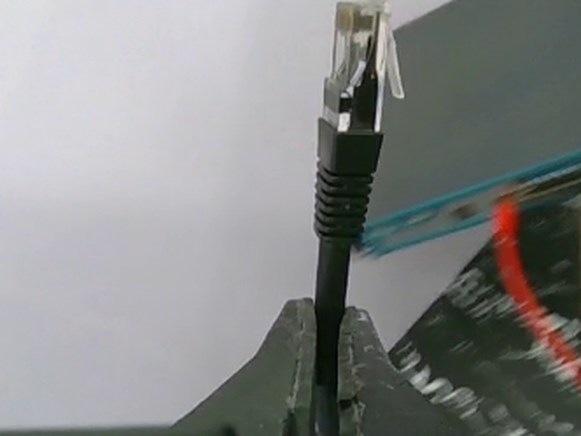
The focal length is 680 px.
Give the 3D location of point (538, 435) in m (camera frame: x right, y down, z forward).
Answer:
(0.260, 0.228, 0.691)

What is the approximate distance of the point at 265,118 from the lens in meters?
0.753

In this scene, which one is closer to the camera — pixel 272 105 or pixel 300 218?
pixel 272 105

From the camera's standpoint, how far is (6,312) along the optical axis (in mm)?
710

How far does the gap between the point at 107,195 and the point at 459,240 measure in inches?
18.43

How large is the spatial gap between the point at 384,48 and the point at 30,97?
0.601m

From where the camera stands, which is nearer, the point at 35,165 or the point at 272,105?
the point at 35,165

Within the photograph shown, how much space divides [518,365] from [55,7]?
0.609 meters

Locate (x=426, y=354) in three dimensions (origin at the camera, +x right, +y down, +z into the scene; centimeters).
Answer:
(17.6, 17.7, 86.8)

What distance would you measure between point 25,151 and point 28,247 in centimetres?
9.8

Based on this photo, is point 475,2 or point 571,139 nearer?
point 571,139

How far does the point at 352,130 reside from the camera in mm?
120

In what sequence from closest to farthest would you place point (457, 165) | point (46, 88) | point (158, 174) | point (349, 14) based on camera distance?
point (349, 14) < point (457, 165) < point (46, 88) < point (158, 174)

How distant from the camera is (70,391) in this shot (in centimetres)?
76.4

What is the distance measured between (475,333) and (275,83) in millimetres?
391

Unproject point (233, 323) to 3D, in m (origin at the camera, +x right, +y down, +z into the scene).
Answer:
(-0.066, 0.125, 0.818)

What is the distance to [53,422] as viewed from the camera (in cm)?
76.5

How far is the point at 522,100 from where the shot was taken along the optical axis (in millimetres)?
550

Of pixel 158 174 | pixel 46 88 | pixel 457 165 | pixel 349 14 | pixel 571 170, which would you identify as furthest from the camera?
pixel 158 174

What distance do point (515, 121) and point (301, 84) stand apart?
0.933 ft

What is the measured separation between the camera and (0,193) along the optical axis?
0.672 m

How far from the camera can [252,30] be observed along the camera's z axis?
0.717 m

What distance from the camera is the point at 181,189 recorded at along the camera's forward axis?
2.432ft
